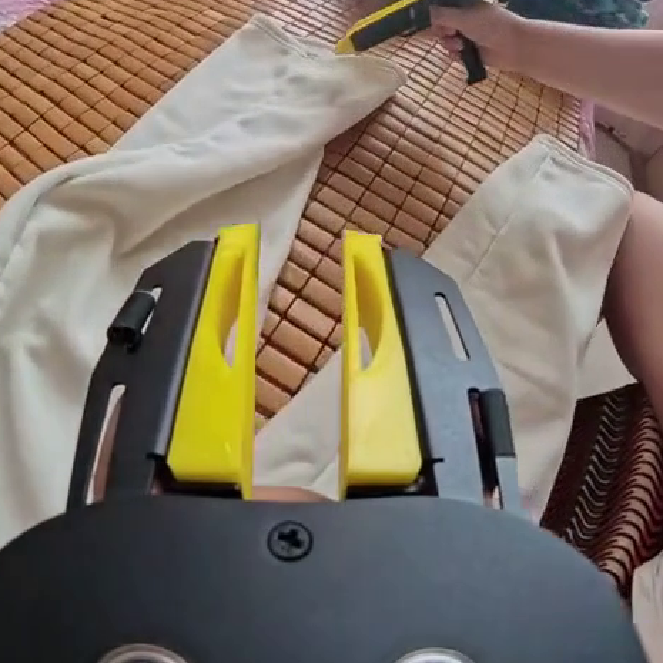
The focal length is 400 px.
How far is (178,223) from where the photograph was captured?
339 millimetres

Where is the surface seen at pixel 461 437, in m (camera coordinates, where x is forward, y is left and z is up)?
(0.075, -0.024, -0.021)

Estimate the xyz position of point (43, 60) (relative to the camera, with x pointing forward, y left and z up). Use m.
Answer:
(0.366, 0.395, 0.341)

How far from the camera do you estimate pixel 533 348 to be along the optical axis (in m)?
0.362

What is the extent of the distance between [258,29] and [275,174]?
279mm

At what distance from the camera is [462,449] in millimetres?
73

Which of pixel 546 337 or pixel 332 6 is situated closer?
pixel 546 337

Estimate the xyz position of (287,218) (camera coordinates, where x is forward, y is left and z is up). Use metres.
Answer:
(0.365, 0.042, 0.105)

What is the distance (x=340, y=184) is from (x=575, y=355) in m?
0.298

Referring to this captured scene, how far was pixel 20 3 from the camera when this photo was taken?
1.279 ft

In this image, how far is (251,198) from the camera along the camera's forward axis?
1.203 feet

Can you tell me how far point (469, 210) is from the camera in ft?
1.346

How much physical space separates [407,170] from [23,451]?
18.03 inches

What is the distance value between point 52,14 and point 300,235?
1.847ft

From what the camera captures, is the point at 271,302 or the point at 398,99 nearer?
the point at 271,302

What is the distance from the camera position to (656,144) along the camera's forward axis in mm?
1454

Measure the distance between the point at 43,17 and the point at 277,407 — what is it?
67.0 centimetres

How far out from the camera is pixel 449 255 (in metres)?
0.383

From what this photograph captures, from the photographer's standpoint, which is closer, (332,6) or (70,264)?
(70,264)

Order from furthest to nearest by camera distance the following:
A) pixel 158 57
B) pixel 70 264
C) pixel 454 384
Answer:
pixel 158 57 > pixel 70 264 > pixel 454 384

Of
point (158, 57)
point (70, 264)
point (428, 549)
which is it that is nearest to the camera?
point (428, 549)

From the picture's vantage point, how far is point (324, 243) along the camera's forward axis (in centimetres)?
37.1

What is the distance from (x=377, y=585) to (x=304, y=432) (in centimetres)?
24.3
